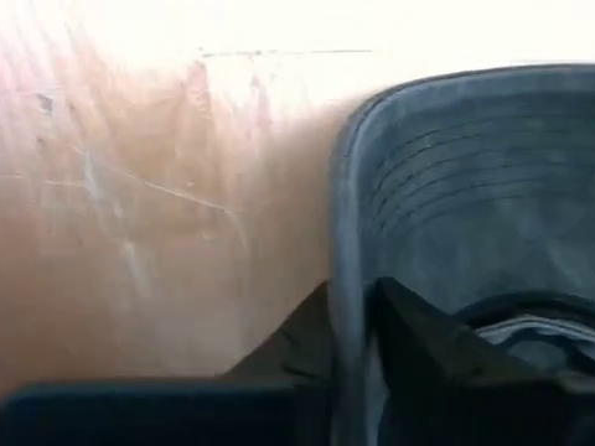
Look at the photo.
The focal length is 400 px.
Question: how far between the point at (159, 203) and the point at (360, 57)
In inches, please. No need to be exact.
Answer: about 3 inches

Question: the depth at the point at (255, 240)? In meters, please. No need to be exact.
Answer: about 0.11 meters

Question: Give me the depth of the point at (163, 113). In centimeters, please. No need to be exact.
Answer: about 10 centimeters

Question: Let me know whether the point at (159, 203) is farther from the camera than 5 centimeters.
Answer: yes

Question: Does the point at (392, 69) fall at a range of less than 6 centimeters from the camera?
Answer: no

